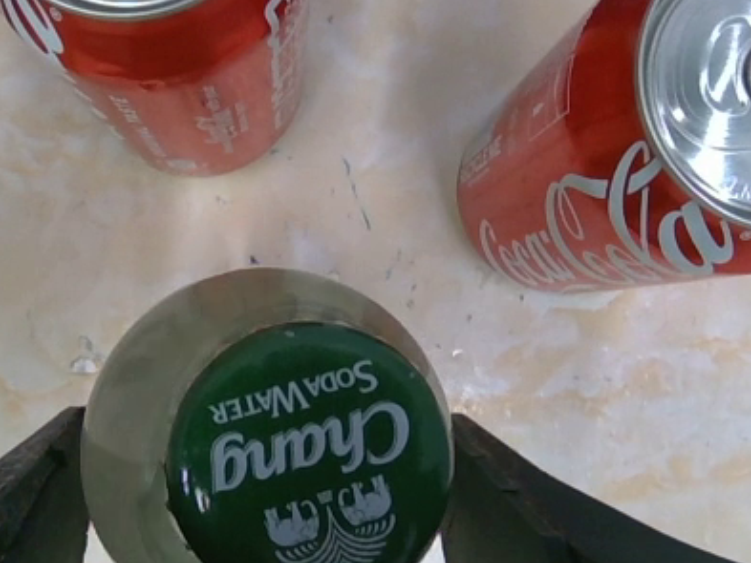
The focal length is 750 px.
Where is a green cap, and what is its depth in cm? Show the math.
Location: (308, 453)
Endpoints: (167, 466), (450, 466)
Span in pixels = 450 - 167 = 283 px
True span ≈ 3.7 cm
Distance = focal length × true span / span in pixels = 750 × 3.7 / 283 = 9.8 cm
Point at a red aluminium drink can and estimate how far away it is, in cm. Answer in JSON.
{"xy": [711, 128], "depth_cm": 12.6}
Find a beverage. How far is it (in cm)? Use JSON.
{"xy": [266, 436], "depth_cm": 9.3}
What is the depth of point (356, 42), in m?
0.241
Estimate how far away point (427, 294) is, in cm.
24.0
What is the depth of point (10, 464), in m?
0.115
